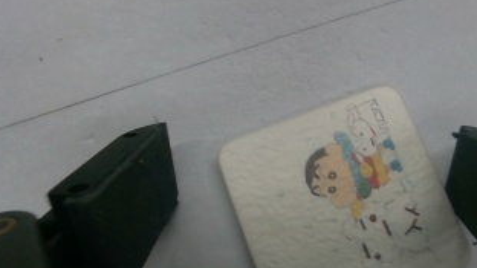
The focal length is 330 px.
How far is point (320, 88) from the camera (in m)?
0.101
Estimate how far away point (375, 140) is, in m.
0.097
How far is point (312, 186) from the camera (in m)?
0.094
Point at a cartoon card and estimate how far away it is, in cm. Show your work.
Location: (343, 210)
Opposite edges: (248, 247), (433, 170)
Size in the image = √((433 - 248)² + (247 - 170)²) = 200 px
Real size ≈ 5.8 cm
Distance from the camera = focal length · real size / size in the image = 330 · 5.8 / 200 = 9.6 cm
